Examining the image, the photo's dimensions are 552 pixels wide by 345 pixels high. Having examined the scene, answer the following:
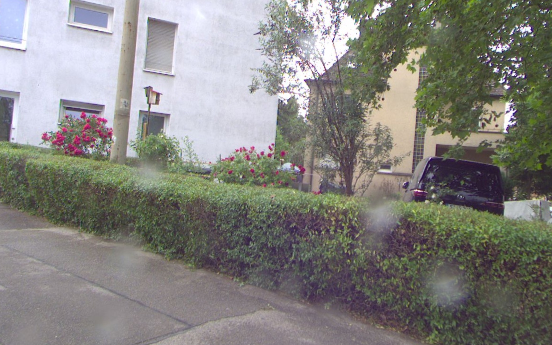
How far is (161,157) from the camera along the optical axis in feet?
28.8

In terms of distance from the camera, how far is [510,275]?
3506mm

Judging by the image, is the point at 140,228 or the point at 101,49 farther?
the point at 101,49

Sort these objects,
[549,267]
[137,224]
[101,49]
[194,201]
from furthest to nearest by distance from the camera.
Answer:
1. [101,49]
2. [137,224]
3. [194,201]
4. [549,267]

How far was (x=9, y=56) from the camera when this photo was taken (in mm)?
12792

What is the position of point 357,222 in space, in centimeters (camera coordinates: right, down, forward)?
(76, 45, 433)

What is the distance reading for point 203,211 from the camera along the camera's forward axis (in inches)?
220

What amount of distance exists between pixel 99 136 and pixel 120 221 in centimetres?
351

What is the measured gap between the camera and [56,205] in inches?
312

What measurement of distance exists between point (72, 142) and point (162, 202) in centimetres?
490

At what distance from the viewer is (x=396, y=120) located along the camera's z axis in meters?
26.3

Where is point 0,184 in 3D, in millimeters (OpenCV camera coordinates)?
(-5459, 231, 9469)

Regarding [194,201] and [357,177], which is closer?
[194,201]

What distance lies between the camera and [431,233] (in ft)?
13.0

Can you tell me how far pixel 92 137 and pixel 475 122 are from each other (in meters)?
7.38

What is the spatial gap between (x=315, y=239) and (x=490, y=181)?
6577mm

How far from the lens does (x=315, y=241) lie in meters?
4.60

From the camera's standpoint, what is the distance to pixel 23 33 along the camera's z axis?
1318 cm

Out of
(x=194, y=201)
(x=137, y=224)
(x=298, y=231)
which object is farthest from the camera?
(x=137, y=224)

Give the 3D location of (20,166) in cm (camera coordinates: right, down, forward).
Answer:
(-466, -11, 871)

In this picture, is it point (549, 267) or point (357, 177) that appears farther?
point (357, 177)

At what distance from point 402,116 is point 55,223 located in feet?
70.9

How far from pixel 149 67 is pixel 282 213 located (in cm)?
1082
